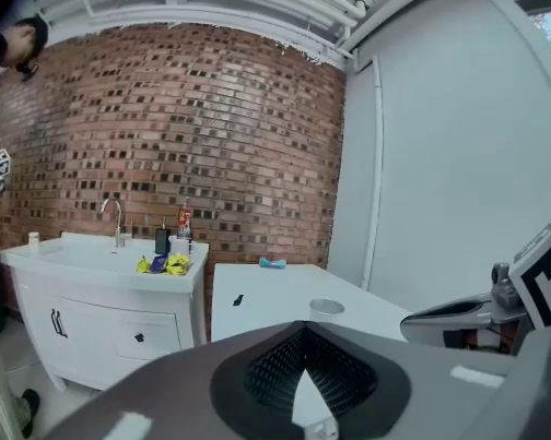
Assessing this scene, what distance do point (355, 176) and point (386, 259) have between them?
0.58m

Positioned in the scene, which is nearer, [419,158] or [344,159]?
[419,158]

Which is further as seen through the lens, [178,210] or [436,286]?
[178,210]

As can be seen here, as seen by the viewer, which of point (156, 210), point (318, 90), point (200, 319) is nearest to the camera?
point (200, 319)

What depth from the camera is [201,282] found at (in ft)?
2.62

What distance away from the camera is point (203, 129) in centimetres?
92.4

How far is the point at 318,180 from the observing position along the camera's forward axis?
3.749ft

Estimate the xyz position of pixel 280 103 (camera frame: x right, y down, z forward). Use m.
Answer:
(0.011, -0.815, 1.048)

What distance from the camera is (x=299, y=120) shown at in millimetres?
1088

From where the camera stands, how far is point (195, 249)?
866mm

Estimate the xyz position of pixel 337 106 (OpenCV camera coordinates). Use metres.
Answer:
(0.470, -0.953, 1.176)

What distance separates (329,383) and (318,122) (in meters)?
1.38

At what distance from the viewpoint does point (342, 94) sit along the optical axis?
3.902ft

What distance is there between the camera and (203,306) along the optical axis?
2.983 ft

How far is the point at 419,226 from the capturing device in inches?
22.34

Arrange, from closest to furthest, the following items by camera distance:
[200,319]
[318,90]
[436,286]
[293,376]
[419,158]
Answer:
[293,376] → [436,286] → [419,158] → [200,319] → [318,90]

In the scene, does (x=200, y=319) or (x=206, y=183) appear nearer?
(x=200, y=319)

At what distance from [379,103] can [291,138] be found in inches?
24.53

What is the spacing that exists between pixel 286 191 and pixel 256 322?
2.792 ft

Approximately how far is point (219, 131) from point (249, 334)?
3.621ft

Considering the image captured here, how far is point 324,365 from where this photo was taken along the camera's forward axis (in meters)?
0.07

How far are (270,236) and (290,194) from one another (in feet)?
0.99

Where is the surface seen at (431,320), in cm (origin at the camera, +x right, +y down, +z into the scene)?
(14.9, 9.6, 9.9)
